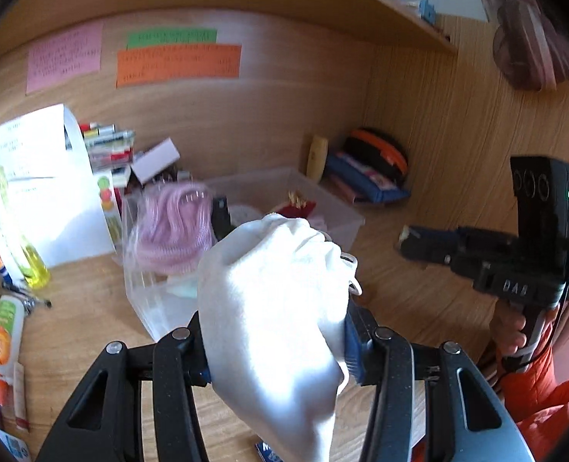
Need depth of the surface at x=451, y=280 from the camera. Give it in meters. ~0.306 metres
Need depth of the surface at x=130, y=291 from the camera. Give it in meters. ~0.146 metres
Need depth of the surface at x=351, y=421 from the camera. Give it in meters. ~0.150 metres
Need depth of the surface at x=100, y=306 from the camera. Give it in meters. ~0.202 metres
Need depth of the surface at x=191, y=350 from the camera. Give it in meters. ~0.074 metres
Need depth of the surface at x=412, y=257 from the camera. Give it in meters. ~0.166 metres
